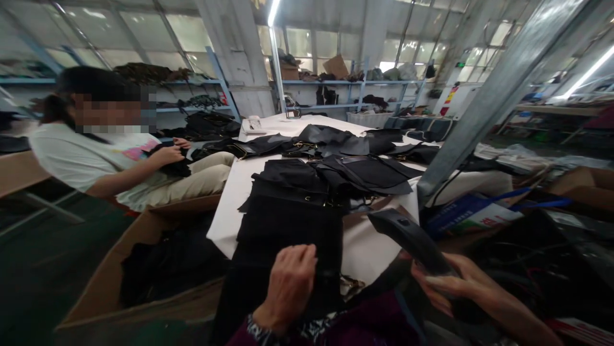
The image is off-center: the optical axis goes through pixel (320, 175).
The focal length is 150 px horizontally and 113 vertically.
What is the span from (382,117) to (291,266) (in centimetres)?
387.2

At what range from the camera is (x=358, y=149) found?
782 mm

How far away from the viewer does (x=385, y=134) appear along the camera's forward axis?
1088mm

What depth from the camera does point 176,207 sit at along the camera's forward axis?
76.3cm

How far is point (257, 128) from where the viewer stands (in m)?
1.418

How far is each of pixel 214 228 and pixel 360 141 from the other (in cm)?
81.1

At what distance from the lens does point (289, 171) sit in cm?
52.2

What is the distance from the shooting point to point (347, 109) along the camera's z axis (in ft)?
13.606

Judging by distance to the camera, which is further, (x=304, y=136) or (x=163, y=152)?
(x=304, y=136)

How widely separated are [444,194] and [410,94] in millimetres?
5160

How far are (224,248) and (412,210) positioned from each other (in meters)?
0.521

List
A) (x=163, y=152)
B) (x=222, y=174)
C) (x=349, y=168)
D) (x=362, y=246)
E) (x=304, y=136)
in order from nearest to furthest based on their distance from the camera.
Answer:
(x=362, y=246)
(x=349, y=168)
(x=163, y=152)
(x=222, y=174)
(x=304, y=136)

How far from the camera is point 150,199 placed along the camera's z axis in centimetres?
79.1

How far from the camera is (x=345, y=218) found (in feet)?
1.343

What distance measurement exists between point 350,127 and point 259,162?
1.040 m

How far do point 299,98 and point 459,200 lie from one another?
13.377 feet

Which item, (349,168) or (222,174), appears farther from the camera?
(222,174)

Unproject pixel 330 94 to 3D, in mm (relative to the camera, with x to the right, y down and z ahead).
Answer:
(235, -2525, 3480)

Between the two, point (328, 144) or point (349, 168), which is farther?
point (328, 144)

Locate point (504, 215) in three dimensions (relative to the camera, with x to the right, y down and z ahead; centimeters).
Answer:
(87.0, 24.5, 70.1)

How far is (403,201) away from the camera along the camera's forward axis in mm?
458

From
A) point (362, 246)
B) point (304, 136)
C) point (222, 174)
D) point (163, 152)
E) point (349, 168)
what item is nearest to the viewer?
point (362, 246)

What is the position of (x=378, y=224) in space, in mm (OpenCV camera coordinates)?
(110, 121, 281)
